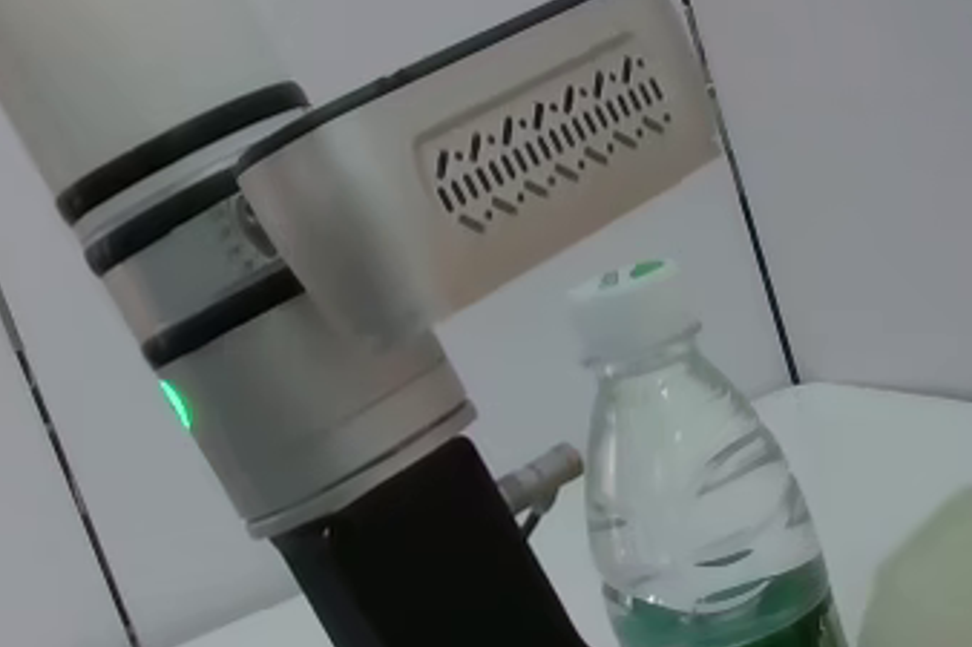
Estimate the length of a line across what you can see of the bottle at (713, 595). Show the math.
Physical span ≈ 5.8 cm
Opposite edges: (612, 626), (824, 561)
Apparent span = √((824 − 612)² + (626 − 561)²) = 222 px
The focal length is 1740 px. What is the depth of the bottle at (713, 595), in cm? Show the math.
Distance = focal length × physical span ÷ apparent span = 1740 × 5.8 ÷ 222 = 45.5 cm
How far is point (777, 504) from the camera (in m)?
0.450
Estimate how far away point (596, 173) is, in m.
0.335
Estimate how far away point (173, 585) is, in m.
0.896
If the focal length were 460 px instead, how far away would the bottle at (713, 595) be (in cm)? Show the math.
Distance = focal length × physical span ÷ apparent span = 460 × 5.8 ÷ 222 = 12.0 cm
